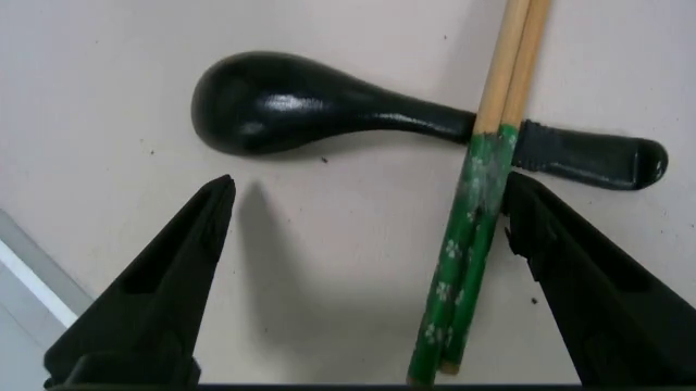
The spot at (393, 326) and the spot at (594, 272) differ in depth, and the closer of them is the spot at (594, 272).
The spot at (291, 298) and the spot at (668, 295) differ in depth, and the closer of them is the spot at (668, 295).
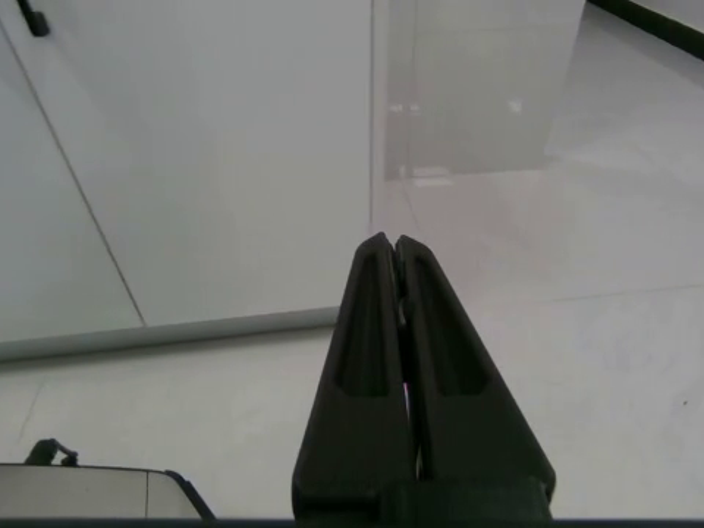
The spot at (163, 150) and the spot at (597, 147) differ in depth, and the closer of them is the spot at (163, 150).
The spot at (519, 364) and the spot at (91, 285) differ in depth, and the closer of them is the spot at (91, 285).
